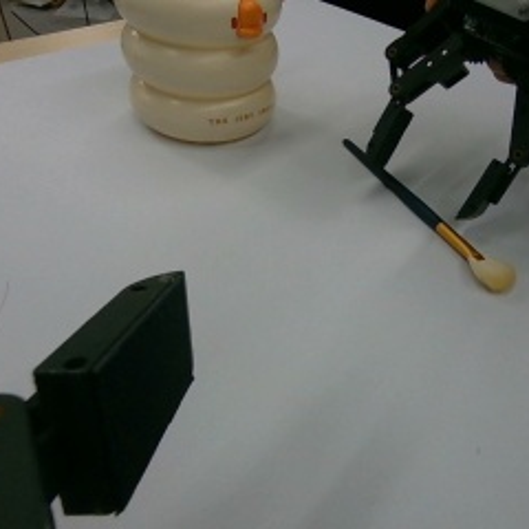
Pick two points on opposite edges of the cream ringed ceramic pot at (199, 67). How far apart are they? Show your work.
Actual span ≈ 9.2 cm
Edge pixels: (131, 71), (274, 71)
Span in the image = 274 − 131 = 143 px
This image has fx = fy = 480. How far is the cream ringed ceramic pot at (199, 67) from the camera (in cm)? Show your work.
Depth = focal length × actual span / span in the image = 480 × 9.2 / 143 = 30.9 cm
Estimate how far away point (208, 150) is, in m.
0.33
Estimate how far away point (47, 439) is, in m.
0.07
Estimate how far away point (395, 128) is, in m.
0.29
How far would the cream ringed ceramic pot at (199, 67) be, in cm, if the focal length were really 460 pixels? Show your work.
Depth = focal length × actual span / span in the image = 460 × 9.2 / 143 = 29.6 cm
